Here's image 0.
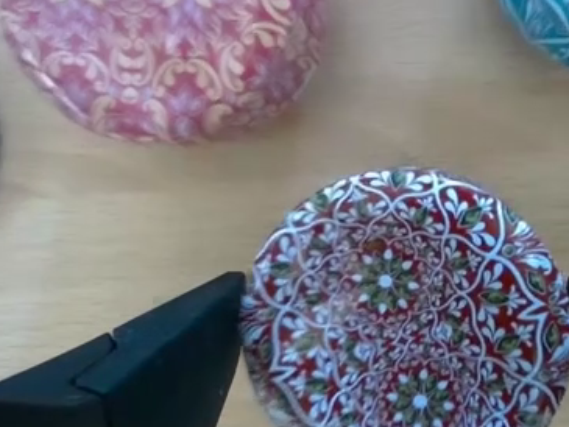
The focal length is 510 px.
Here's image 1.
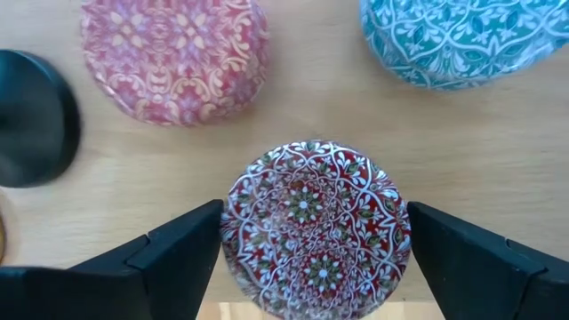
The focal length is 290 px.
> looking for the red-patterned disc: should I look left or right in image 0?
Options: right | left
left
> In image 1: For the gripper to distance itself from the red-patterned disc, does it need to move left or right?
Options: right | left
right
